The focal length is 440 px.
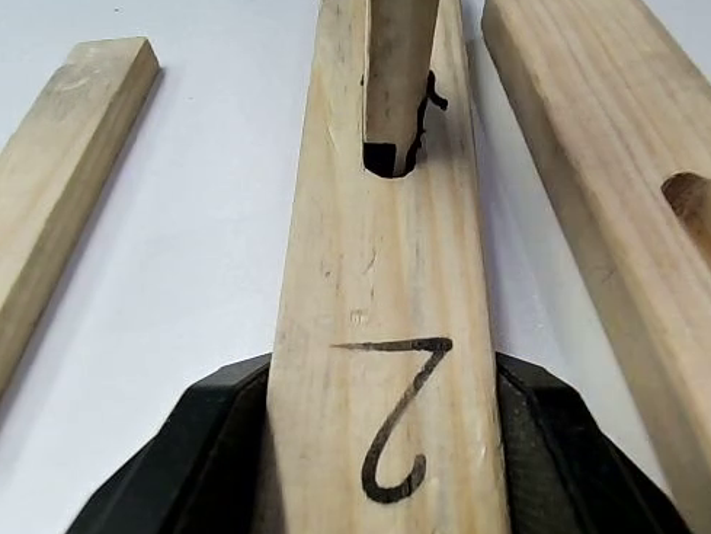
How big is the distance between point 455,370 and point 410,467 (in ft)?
0.063

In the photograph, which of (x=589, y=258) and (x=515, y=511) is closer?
(x=515, y=511)

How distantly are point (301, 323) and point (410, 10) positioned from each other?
0.056m

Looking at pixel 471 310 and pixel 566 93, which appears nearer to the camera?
pixel 471 310

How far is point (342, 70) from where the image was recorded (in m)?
0.128

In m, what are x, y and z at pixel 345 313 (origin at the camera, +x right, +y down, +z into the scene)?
(-0.002, 0.009, 0.087)

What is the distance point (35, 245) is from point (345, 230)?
0.083m

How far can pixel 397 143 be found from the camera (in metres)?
0.100

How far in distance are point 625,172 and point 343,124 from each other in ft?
0.222

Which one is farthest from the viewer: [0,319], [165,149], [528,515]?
[165,149]

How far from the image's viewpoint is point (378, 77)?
9.1cm

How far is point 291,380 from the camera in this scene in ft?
0.264

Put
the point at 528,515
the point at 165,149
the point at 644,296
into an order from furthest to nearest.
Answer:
the point at 165,149 > the point at 644,296 > the point at 528,515

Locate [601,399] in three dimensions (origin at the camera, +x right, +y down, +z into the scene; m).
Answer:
(0.054, 0.029, 0.091)

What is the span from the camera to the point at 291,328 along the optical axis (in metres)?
0.087

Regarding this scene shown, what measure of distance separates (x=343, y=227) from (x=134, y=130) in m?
0.101

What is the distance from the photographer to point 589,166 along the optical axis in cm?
10.4

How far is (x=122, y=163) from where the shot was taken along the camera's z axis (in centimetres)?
15.2

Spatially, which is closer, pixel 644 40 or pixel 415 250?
pixel 415 250

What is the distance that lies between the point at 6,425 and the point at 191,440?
0.069 meters

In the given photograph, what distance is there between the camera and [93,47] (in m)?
0.173

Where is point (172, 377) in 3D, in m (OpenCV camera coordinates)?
(-0.043, 0.027, 0.106)

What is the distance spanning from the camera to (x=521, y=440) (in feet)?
0.218
